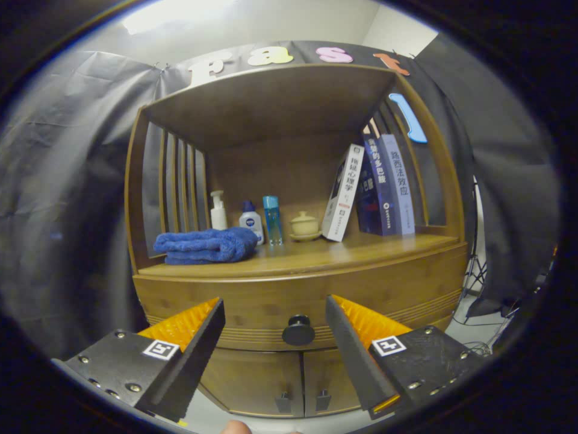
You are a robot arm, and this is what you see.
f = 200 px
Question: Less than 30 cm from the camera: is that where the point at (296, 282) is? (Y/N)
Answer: Y.

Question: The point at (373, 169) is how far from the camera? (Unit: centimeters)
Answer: Roughly 40 cm from the viewpoint.

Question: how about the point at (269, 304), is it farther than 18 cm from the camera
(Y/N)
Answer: Y.

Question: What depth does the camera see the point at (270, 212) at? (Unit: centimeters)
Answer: Roughly 51 cm.

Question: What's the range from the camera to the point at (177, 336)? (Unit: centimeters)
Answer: It's 7 cm away.

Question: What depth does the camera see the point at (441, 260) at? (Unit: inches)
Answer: It's 9 in away.

